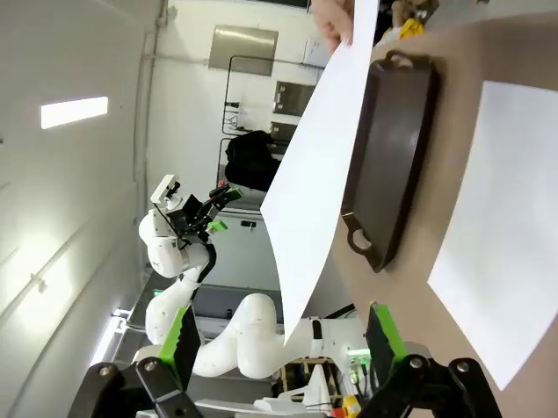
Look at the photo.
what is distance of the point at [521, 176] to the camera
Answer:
approximately 0.26 m
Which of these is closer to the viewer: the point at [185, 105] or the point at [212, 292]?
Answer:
the point at [185, 105]
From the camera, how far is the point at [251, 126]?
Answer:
approximately 4.15 m
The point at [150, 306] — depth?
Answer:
approximately 0.89 m
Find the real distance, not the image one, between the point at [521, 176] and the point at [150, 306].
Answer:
approximately 0.96 m
